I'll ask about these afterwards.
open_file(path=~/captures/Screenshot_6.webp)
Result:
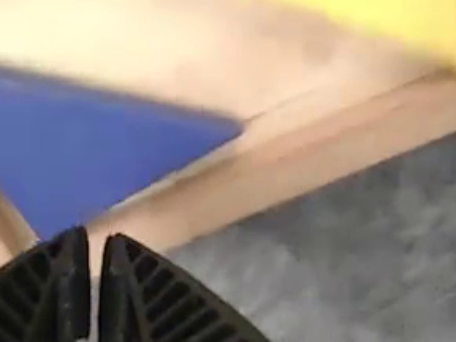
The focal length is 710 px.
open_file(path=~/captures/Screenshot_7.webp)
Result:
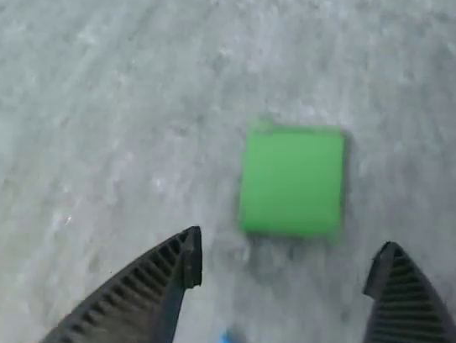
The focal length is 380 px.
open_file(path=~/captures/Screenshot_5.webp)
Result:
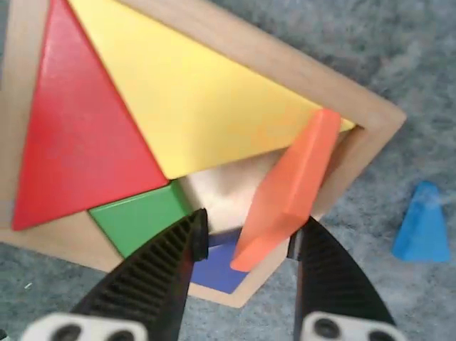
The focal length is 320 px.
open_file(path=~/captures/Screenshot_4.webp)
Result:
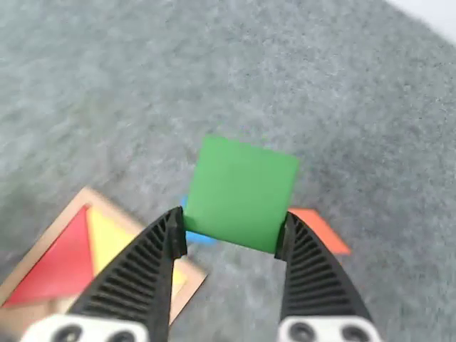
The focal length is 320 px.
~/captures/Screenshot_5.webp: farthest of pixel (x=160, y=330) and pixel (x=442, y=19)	pixel (x=442, y=19)
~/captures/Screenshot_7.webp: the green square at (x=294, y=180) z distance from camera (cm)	14.1
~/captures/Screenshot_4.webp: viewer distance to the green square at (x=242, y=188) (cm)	11.7
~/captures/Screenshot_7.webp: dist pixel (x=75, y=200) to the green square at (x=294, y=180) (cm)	9.1
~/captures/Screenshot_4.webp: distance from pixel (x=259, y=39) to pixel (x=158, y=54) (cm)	9.3
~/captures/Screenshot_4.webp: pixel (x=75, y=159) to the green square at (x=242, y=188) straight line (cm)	20.4
